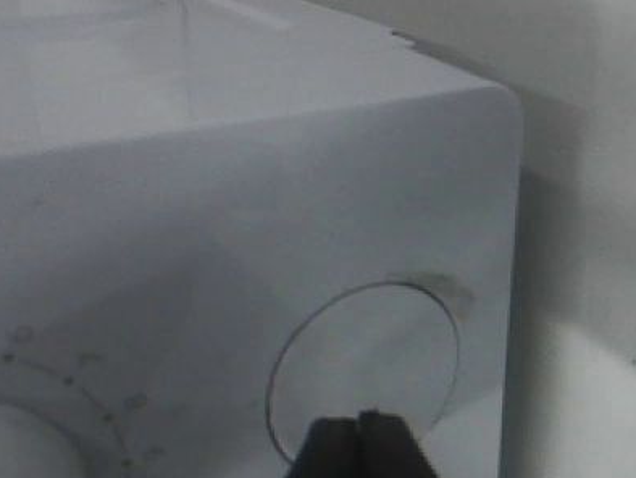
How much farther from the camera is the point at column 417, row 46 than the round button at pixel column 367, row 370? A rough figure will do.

2 inches

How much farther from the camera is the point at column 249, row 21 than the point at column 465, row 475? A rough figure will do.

1 inch

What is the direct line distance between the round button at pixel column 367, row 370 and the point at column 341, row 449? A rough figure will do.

1 inch

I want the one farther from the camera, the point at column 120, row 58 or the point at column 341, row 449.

the point at column 120, row 58

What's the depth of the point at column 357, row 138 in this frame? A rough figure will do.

4 inches

